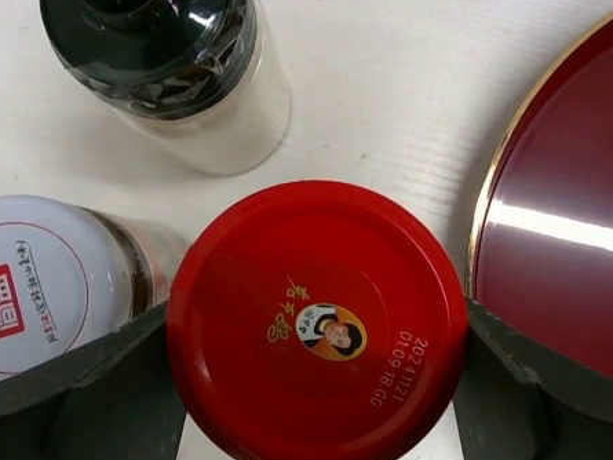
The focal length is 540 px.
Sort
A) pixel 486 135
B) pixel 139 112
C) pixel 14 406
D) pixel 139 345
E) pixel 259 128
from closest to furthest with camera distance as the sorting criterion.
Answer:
pixel 14 406 < pixel 139 345 < pixel 139 112 < pixel 259 128 < pixel 486 135

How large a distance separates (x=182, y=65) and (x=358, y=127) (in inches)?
4.81

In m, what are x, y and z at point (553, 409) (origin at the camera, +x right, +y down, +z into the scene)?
(0.035, 0.025, 0.073)

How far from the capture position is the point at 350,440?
110mm

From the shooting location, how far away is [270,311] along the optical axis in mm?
115

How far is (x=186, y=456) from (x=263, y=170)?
5.39 inches

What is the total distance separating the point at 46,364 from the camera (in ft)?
0.32

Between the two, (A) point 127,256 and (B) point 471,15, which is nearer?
(A) point 127,256

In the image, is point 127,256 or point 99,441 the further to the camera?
point 127,256

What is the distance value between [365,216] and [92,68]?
8.7 centimetres

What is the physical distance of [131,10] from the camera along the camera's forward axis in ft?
0.45

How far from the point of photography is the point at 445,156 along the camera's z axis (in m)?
0.25

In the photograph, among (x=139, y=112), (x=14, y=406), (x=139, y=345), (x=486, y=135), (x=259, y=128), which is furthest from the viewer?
(x=486, y=135)

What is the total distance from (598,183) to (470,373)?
0.17 metres

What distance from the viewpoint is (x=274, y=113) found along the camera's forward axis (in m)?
0.22

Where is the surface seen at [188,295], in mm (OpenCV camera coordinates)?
(-25, 14, 116)

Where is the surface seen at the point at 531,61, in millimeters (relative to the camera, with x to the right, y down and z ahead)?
(107, -81, 251)

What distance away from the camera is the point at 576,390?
7.6cm

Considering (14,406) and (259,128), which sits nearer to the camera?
(14,406)

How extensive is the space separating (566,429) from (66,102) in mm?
260

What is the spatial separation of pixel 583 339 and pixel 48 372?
0.23 m

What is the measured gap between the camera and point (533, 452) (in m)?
0.08

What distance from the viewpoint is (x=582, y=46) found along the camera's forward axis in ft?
0.74
